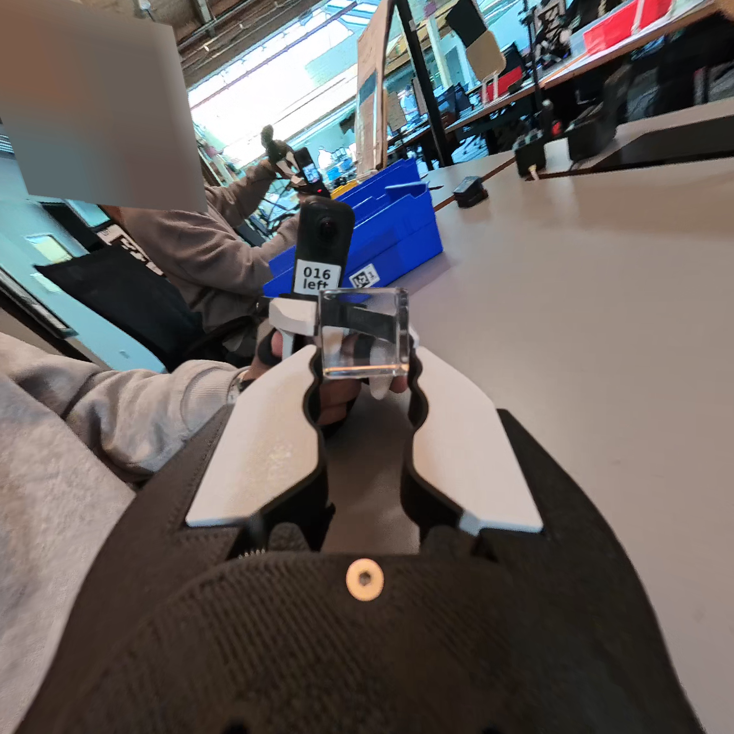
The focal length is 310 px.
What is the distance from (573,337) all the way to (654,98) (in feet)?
6.596

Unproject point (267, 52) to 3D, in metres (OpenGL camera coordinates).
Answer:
(-1.555, 4.909, -4.808)

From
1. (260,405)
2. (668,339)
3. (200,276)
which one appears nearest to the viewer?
(260,405)

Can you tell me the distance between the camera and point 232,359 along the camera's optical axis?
1056 mm

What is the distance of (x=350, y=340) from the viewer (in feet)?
0.431

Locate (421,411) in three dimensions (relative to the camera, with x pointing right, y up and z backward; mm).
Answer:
(17, -14, -98)

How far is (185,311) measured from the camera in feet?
3.932

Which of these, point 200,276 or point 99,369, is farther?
point 200,276

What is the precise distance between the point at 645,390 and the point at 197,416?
0.357 m

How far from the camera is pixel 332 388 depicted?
23.4cm

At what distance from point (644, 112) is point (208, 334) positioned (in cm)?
223.7

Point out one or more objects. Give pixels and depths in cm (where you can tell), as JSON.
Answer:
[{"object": "clear plastic cube", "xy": [363, 333]}, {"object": "blue bin", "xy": [377, 234], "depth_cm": 44.2}, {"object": "grey table", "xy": [575, 317], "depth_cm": 24.6}]

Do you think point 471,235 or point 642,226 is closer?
point 642,226

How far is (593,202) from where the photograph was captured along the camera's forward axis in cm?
37.5

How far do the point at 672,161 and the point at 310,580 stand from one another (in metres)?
0.563

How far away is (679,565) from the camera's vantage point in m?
0.120

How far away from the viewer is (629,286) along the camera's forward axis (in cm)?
24.3

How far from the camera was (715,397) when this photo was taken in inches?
6.21
